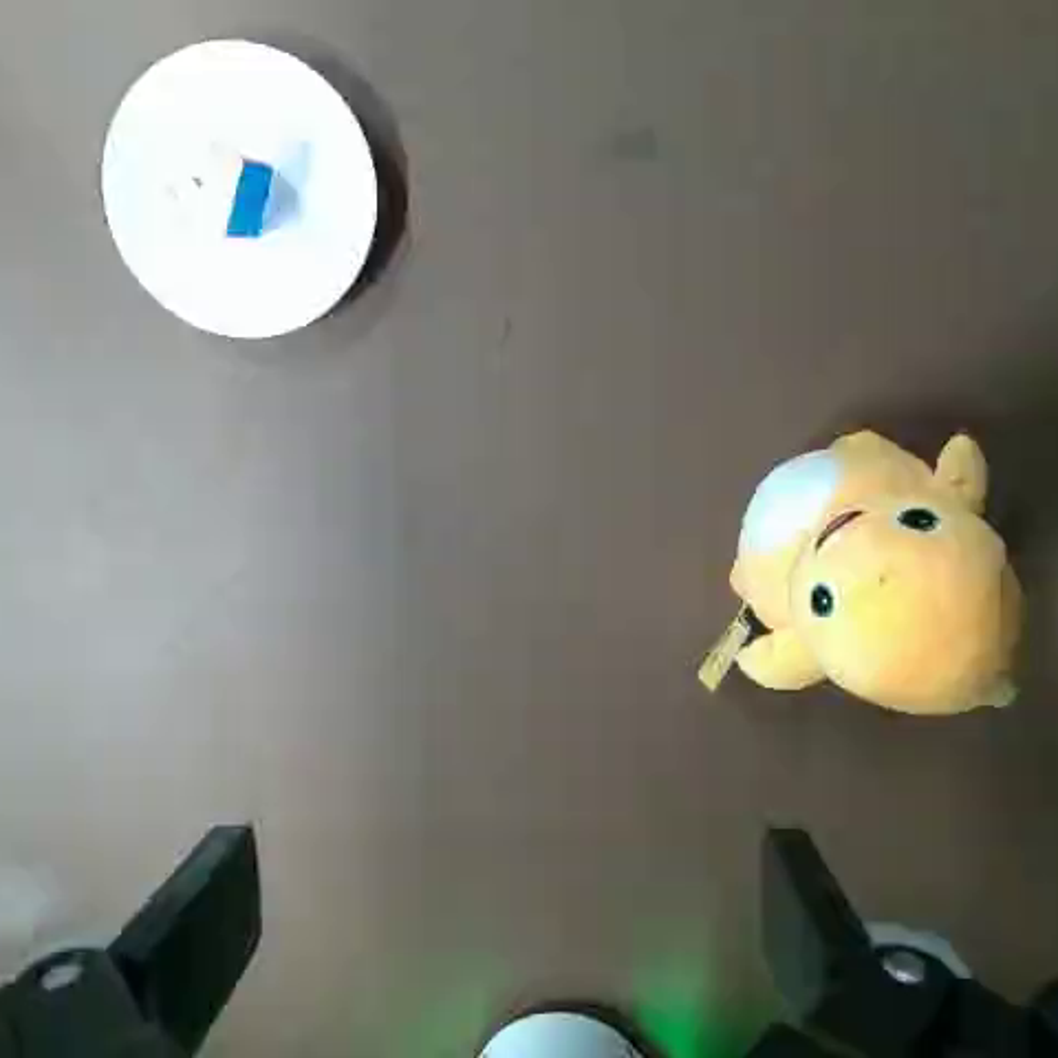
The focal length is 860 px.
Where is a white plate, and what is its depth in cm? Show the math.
Pixel: (190, 265)
Edges: (138, 76), (345, 300)
Span in the image = √((345 − 138)² + (300 − 76)²) = 305 px
Physical span ≈ 19.0 cm
Distance from the camera = focal length × physical span / span in the image = 860 × 19.0 / 305 = 53.6 cm
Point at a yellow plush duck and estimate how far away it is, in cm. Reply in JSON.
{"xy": [876, 578], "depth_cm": 40.3}
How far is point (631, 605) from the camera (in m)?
0.631
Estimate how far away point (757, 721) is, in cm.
64.8
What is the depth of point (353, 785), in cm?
67.8
